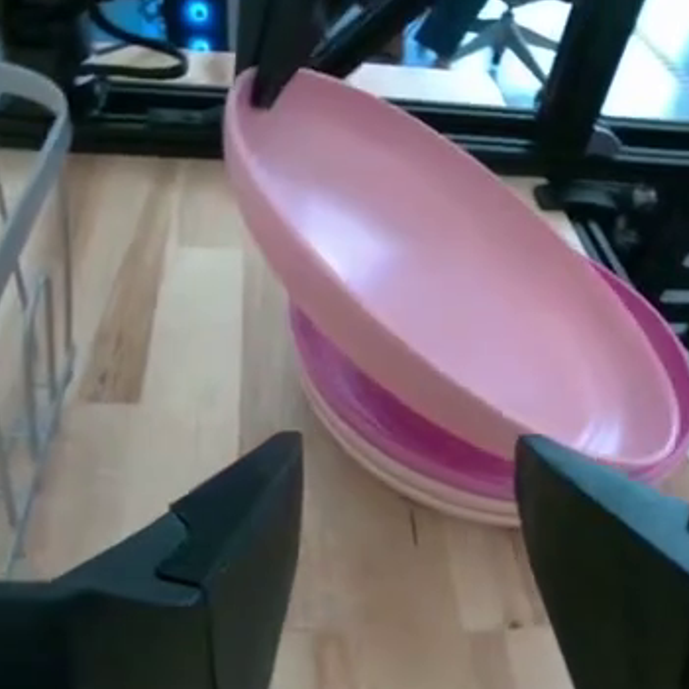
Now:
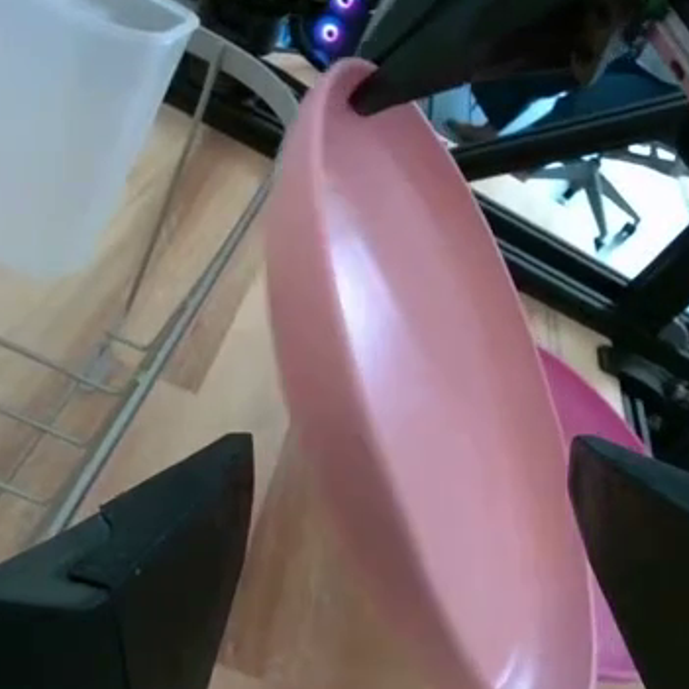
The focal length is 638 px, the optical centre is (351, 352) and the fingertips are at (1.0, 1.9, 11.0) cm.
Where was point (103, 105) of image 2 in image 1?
out of view
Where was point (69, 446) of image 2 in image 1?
[22, 502]
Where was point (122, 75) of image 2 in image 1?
out of view
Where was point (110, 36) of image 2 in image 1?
out of view
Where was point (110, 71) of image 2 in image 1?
out of view
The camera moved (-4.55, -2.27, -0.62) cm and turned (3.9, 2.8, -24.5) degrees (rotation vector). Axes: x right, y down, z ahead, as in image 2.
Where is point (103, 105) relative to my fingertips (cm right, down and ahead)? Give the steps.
Same point in image 1: out of view, so can't triangulate
Depth ≈ 19.0 cm
Right of the camera ≈ -7.5 cm
Down from the camera ≈ -7.5 cm
Offset = (right, down, depth) - fingertips = (-7.5, -7.5, 19.0) - (1.0, 1.9, 11.0) = (-8.5, -9.4, 8.0) cm
Is that point where the fingertips would close? no
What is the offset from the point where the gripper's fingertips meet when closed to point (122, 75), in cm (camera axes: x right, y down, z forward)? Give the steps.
Same point in image 1: out of view, so can't triangulate
Depth ≈ 18.5 cm
Right of the camera = (x - centre x) × depth / focal length = (122 - 351) × 18.5 / 638 = -6.6 cm
Down from the camera = (y - centre y) × depth / focal length = (75 - 352) × 18.5 / 638 = -8.0 cm
Offset = (right, down, depth) - fingertips = (-6.6, -8.0, 18.5) - (1.0, 1.9, 11.0) = (-7.6, -9.9, 7.5) cm
Is that point where the fingertips would close? no
